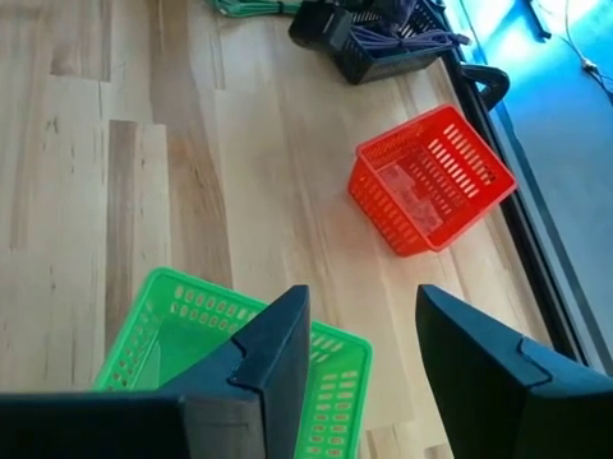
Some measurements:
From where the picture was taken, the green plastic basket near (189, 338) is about 11.5 inches away.
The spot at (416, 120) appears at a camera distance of 15.8 inches.
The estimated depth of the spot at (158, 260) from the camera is 12.2 inches.
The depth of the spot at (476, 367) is 2.7 inches.
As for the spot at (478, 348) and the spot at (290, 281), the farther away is the spot at (290, 281).
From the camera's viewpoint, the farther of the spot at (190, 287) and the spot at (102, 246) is the spot at (102, 246).
